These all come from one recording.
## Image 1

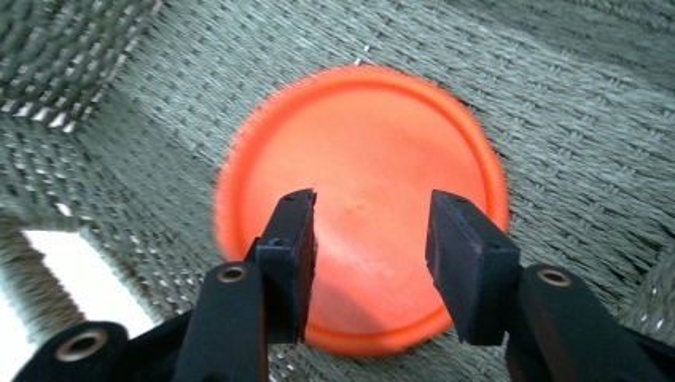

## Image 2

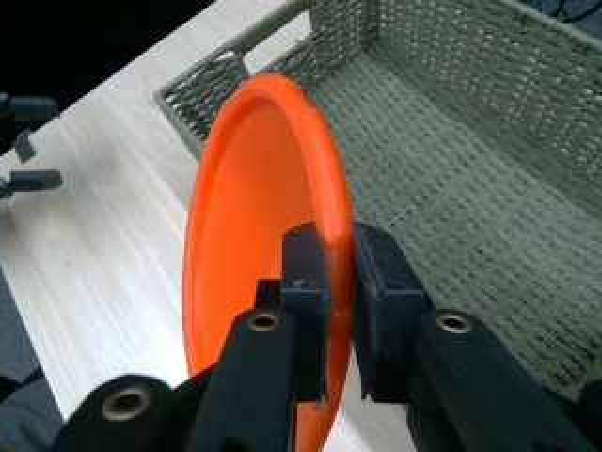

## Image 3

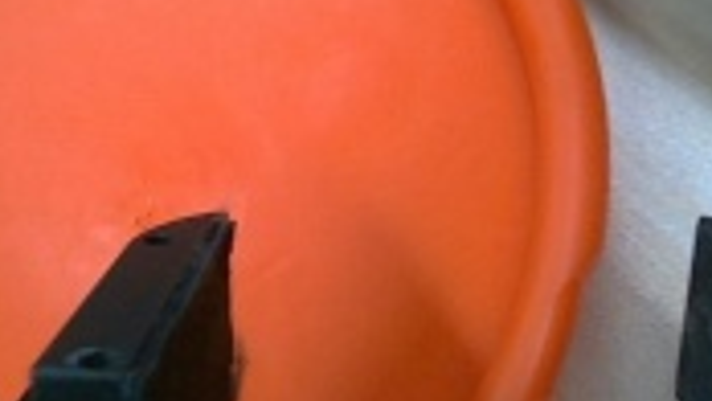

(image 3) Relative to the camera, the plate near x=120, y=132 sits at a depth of 150 mm.
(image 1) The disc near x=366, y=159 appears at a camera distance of 198 mm.
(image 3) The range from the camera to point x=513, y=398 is 101 mm.
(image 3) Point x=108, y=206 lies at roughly 147 mm from the camera.
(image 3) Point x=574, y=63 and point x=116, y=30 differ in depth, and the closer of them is point x=574, y=63.
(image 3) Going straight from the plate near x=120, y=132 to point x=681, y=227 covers 90 mm.
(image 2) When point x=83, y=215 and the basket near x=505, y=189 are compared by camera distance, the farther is point x=83, y=215.
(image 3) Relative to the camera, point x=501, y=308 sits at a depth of 117 mm.
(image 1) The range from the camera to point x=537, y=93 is 184 mm.
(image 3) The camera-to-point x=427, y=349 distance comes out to 120 mm.
